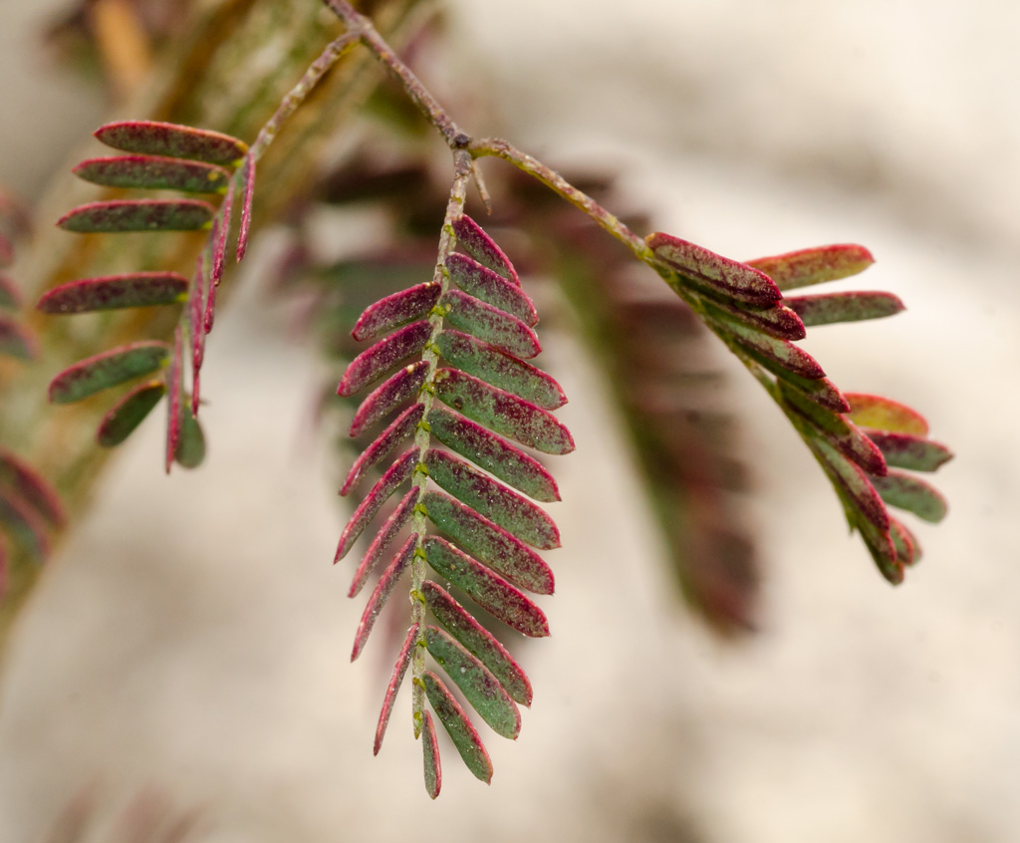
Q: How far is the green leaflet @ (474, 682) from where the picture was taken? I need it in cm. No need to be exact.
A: 5 cm
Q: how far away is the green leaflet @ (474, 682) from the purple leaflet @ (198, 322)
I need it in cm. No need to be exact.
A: 2 cm
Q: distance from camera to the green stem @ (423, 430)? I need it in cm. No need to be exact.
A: 5 cm
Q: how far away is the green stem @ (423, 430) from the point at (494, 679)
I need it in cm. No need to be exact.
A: 1 cm
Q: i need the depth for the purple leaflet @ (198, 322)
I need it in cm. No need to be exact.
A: 5 cm
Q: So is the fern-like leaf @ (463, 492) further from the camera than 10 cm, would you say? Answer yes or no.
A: no
